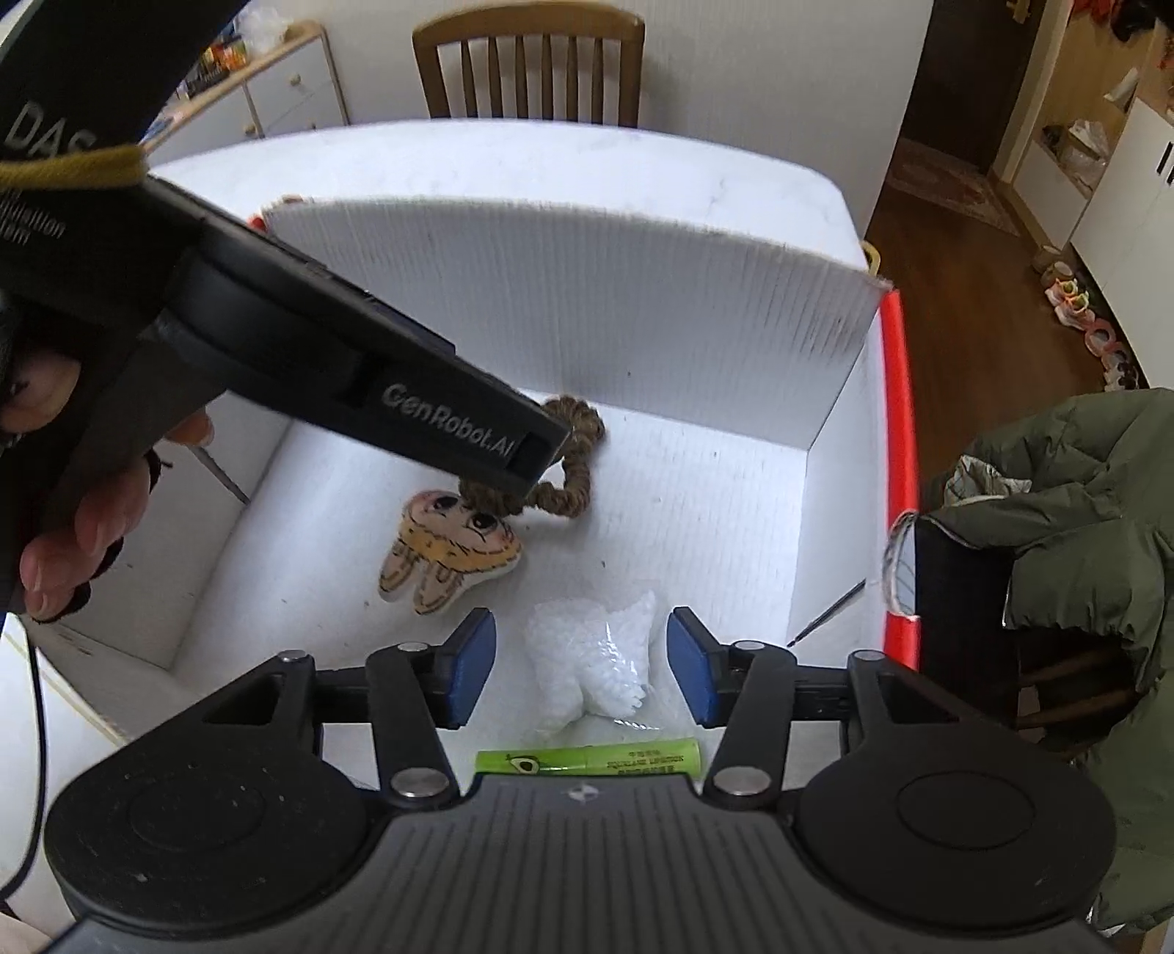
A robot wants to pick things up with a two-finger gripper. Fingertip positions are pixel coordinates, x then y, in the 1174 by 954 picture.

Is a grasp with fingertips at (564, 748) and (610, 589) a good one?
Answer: No

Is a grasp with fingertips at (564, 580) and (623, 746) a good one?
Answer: No

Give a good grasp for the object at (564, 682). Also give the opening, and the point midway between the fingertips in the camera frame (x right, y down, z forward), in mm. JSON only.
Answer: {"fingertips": [[499, 654], [676, 663]], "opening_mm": 68, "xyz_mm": [2, 65, 204]}

